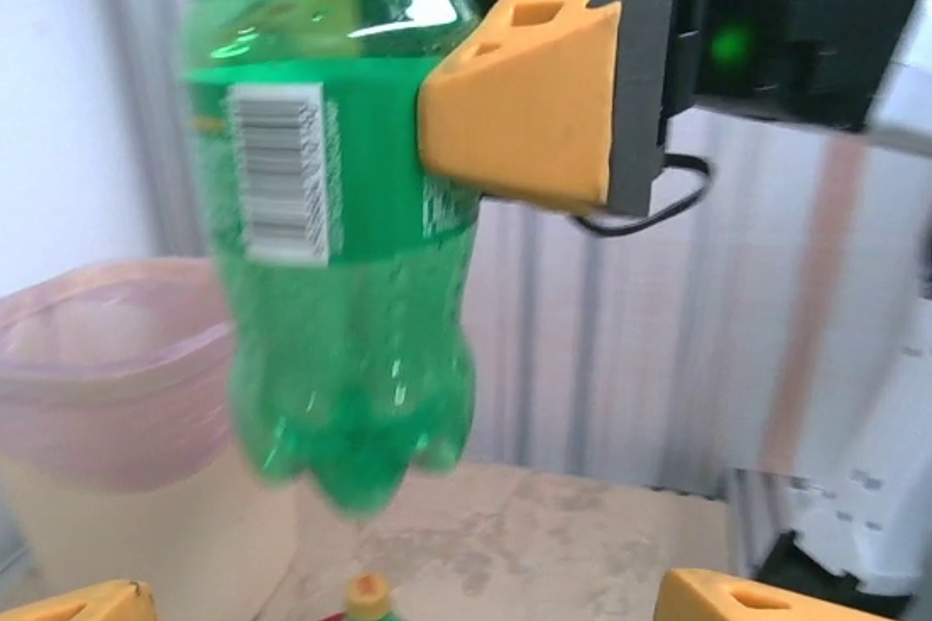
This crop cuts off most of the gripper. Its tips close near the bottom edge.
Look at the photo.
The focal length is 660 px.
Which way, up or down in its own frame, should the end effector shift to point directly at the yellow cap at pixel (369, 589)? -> Down.
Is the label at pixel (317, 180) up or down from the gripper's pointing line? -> Up.
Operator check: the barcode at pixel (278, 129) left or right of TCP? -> Left.
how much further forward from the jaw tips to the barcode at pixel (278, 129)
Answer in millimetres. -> 48 mm.
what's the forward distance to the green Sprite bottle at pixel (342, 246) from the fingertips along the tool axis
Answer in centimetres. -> 4.9 cm.
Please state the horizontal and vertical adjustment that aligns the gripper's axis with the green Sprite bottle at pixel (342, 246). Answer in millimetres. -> 11 mm to the left, then 38 mm up.
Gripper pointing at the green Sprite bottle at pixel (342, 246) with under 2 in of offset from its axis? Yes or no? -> Yes.
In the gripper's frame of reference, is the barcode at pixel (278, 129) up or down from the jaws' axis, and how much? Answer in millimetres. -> 58 mm up.
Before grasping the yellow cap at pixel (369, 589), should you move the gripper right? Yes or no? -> No.
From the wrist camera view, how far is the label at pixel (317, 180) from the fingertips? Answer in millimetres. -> 70 mm.
